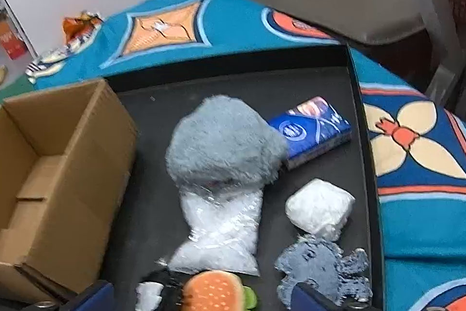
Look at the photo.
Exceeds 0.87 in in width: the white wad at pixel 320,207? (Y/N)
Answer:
Y
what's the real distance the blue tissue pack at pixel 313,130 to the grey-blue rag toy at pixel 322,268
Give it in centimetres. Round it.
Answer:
13 cm
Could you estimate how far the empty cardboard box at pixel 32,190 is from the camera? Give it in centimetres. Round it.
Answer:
39 cm
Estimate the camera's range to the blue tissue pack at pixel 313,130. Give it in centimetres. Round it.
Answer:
31 cm
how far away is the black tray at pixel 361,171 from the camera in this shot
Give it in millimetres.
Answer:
296 mm
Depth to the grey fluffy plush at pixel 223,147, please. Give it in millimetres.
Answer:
272 mm
